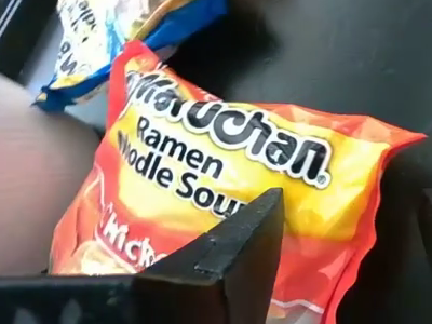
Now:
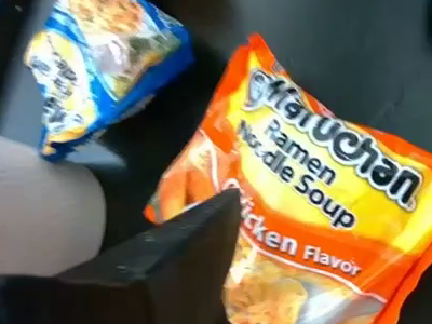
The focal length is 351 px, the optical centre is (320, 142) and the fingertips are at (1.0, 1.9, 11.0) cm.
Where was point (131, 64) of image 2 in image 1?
[150, 7]
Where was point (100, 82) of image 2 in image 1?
[115, 27]
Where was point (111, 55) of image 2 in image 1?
out of view
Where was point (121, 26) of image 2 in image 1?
out of view
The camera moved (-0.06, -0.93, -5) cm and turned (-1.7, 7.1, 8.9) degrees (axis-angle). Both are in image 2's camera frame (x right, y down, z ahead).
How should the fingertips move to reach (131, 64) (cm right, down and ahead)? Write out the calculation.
Same point in image 1: (150, 7)
Lens distortion: small
With the camera's turn undone = (150, 7) rotated by (1.7, -7.1, -8.9) degrees = (68, 18)
Parallax in x = 68 − 131 = -63 px
Pixels from centre = 68 − 320 = -252 px
Depth = (focal length × move right − pixels from centre × move ahead) / parallax = (351 × (-0.06) − (-252) × (-5)) / (-63) = (-21.06 − 1260) / (-63) = -1281.06 / (-63) = 20.3 cm
Right of the camera ≈ -11.1 cm
Down from the camera ≈ -4.6 cm
Offset = (right, down, depth) − fingertips = (-11.1, -4.6, 20.3) − (1.0, 1.9, 11.0) = (-12.1, -6.5, 9.3) cm
Would closing now pinch that exact spot? no
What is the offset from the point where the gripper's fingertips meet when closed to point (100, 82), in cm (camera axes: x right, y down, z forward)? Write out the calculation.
Same point in image 1: (115, 27)
Lens distortion: small
With the camera's turn undone = (115, 27) rotated by (1.7, -7.1, -8.9) degrees = (31, 45)
Parallax in x = 31 − 100 = -69 px
Pixels from centre = 31 − 320 = -289 px
Depth = (focal length × move right − pixels from centre × move ahead) / parallax = (351 × (-0.06) − (-289) × (-5)) / (-69) = (-21.06 − 1445) / (-69) = -1466.06 / (-69) = 21.2 cm
Right of the camera = (x − centre x) × depth / focal length = (100 − 320) × 21.2 / 351 = -13.3 cm
Down from the camera = (y − centre y) × depth / focal length = (82 − 142) × 21.2 / 351 = -3.6 cm
Offset = (right, down, depth) − fingertips = (-13.3, -3.6, 21.2) − (1.0, 1.9, 11.0) = (-14.3, -5.5, 10.2) cm
Would closing now pinch that exact spot? no
